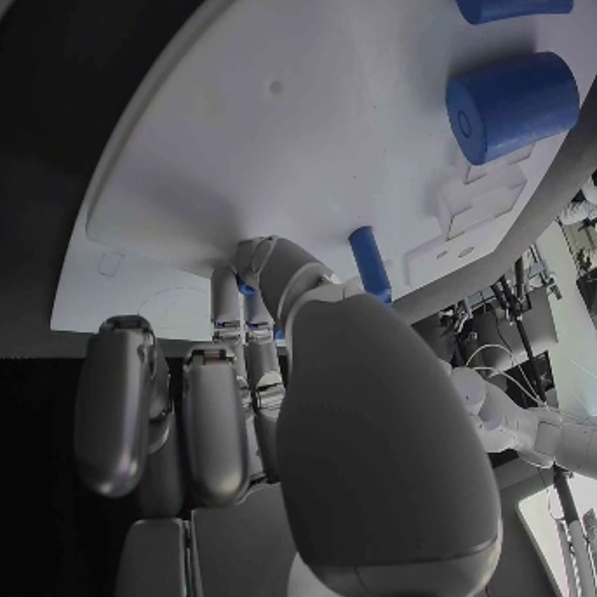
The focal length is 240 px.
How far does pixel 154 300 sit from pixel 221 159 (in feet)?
0.342

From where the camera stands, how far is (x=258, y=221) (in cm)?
10.9

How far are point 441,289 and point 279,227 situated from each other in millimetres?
443

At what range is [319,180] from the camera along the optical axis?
10.1cm

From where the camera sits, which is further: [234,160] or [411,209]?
[411,209]

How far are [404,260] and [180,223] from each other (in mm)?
213

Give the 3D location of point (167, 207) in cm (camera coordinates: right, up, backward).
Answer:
(-5.1, 2.9, -8.2)

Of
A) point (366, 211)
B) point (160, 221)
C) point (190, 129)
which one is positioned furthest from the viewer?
point (366, 211)

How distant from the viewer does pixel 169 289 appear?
5.58 inches

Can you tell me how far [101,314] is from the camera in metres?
0.126

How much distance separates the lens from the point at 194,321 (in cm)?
19.0

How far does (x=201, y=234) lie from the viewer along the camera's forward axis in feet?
0.332

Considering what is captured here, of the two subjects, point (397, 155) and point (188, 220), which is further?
point (397, 155)

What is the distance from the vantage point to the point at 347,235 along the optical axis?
0.147 meters

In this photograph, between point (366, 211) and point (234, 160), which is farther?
point (366, 211)

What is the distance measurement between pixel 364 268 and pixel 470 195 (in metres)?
0.090

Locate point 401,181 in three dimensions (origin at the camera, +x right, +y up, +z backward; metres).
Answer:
(0.062, 0.060, -0.132)

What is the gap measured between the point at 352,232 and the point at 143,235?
115mm

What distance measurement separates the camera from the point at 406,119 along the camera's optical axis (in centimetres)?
9.4

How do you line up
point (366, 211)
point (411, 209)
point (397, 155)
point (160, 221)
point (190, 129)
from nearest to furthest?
point (190, 129)
point (160, 221)
point (397, 155)
point (366, 211)
point (411, 209)

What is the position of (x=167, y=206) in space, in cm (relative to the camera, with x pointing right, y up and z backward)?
(-5.0, 3.0, -8.2)

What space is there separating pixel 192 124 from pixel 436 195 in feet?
0.528

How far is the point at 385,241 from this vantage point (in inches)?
7.36
